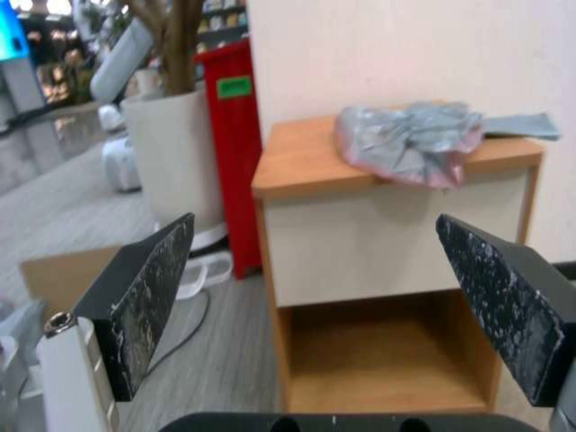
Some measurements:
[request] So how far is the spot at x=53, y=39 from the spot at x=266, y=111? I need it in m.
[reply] 6.239 m
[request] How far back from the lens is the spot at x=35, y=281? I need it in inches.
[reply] 33.3 in
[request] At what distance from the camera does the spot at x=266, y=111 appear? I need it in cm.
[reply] 71.7 cm
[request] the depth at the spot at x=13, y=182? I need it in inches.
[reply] 96.1 in
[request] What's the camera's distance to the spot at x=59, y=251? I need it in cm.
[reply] 140.2 cm
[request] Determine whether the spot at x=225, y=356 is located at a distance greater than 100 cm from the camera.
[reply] No
